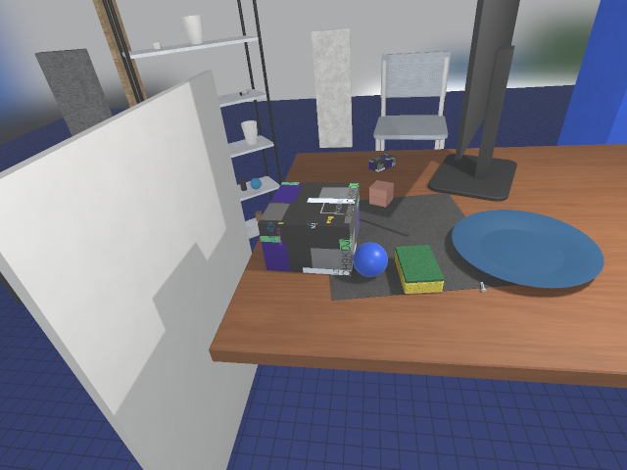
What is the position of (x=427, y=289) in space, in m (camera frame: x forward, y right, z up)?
(0.554, 0.175, -0.083)

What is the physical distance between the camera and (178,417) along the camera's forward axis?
0.847 m

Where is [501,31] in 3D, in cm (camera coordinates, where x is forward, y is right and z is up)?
(70.0, 36.2, 39.3)

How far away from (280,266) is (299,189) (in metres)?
0.150

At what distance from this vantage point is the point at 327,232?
22.34 inches

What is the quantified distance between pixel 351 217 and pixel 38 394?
5.096 ft

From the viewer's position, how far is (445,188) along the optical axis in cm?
81.8

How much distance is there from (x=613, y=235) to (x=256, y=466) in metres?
1.127

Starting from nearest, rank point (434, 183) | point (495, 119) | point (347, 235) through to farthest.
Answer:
point (347, 235)
point (495, 119)
point (434, 183)

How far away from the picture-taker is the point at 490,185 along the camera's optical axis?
0.813 m

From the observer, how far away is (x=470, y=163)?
0.920 metres

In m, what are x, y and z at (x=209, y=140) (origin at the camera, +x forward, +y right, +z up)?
(0.996, -0.287, 0.260)

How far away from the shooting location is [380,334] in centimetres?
50.2

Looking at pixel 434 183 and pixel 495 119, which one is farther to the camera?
pixel 434 183

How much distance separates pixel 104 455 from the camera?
1.198m

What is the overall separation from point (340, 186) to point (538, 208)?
16.34 inches

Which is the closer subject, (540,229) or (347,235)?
(347,235)

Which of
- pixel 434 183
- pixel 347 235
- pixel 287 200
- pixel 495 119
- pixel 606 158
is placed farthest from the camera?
pixel 606 158

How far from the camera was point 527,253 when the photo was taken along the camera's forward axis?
2.016 ft

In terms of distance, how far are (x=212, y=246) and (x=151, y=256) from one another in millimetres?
287

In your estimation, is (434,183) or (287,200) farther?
(434,183)

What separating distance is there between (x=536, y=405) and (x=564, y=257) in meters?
0.889

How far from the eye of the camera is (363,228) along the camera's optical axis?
725 millimetres
